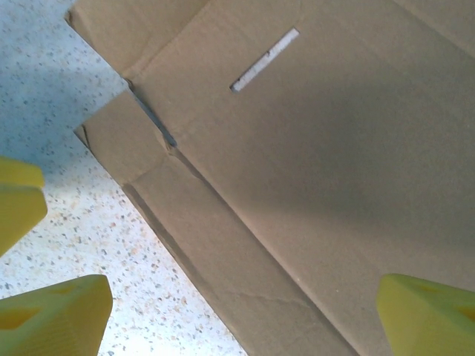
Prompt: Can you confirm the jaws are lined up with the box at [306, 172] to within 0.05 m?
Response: Yep

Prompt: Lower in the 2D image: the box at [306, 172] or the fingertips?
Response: The fingertips

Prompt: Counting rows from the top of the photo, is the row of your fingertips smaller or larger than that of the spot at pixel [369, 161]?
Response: Larger

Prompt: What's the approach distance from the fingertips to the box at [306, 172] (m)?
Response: 0.092 m

